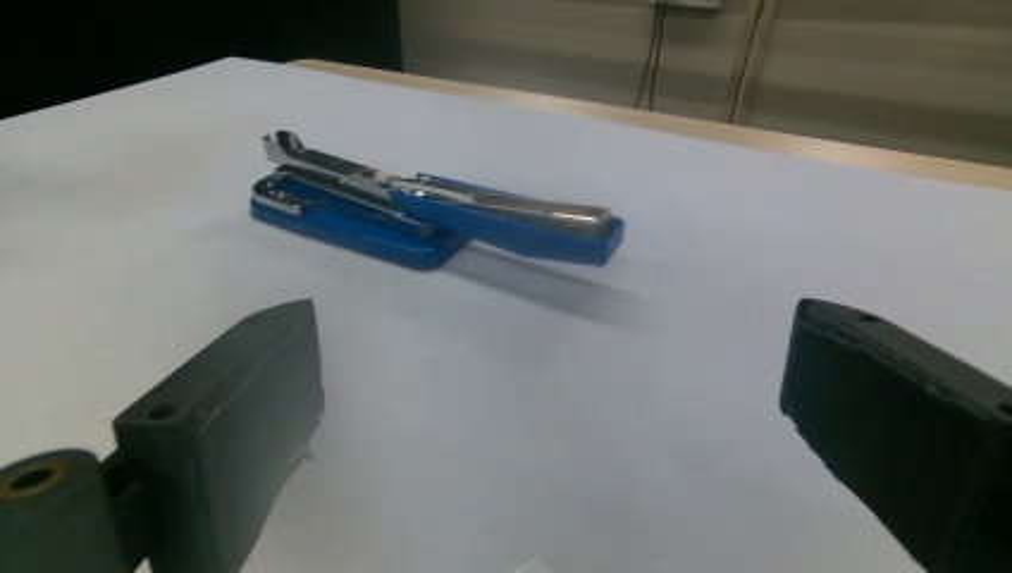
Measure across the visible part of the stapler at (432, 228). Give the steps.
Actual size ≈ 4.5 cm
Endpoints: (423, 268), (445, 180)
Size in pixels = sqrt((445 - 423)^2 + (268 - 180)^2) = 91 px
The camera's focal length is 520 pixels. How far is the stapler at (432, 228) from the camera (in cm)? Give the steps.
Distance from the camera = focal length * actual size / size in pixels = 520 * 4.5 / 91 = 25.7 cm
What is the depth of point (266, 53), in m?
1.008
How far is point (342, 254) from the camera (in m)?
0.269
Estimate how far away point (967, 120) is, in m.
1.172
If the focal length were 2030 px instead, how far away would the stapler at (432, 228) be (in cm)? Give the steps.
Distance from the camera = focal length * actual size / size in pixels = 2030 * 4.5 / 91 = 100.4 cm
